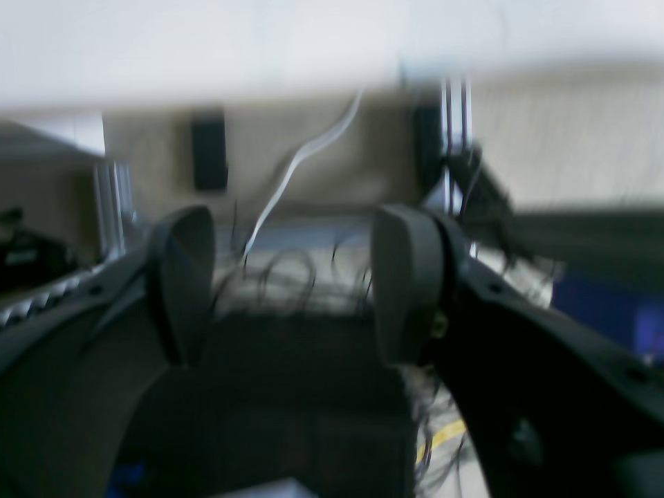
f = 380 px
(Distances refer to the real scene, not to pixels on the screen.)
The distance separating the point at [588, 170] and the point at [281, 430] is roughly 31.6 inches.
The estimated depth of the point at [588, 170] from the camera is 32.6 inches.
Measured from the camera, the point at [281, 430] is 17.8 inches away.
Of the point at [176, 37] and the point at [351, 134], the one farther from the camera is the point at [351, 134].
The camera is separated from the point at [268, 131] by 32.4 inches.
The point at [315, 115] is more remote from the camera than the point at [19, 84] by 26.0 inches.
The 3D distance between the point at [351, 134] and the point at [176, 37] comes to 27.0 inches.
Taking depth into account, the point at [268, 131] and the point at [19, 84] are 27.5 inches apart.
